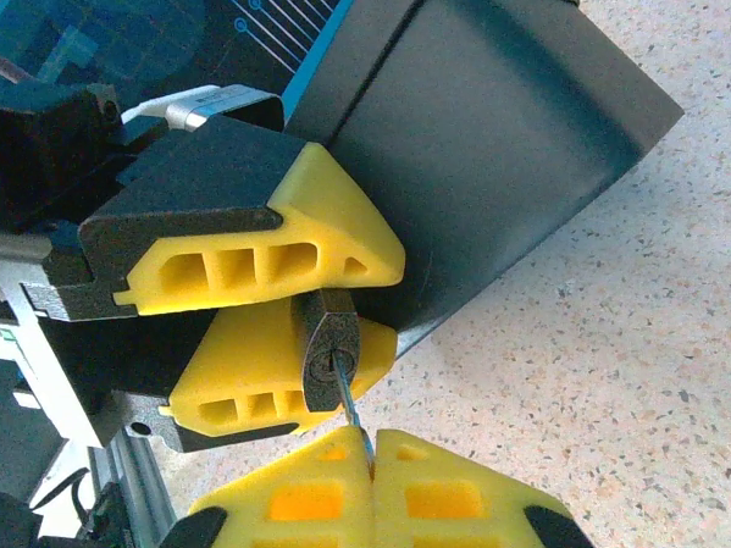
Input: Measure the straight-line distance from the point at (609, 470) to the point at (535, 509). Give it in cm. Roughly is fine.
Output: It's about 16 cm.
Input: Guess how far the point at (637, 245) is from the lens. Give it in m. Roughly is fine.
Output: Roughly 0.23 m.
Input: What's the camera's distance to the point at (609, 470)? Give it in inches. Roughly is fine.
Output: The depth is 8 in.
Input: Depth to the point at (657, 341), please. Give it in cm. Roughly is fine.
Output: Maybe 20 cm.
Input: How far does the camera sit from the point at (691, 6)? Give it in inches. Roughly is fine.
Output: Somewhere near 10 in.
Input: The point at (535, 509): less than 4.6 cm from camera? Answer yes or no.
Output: no
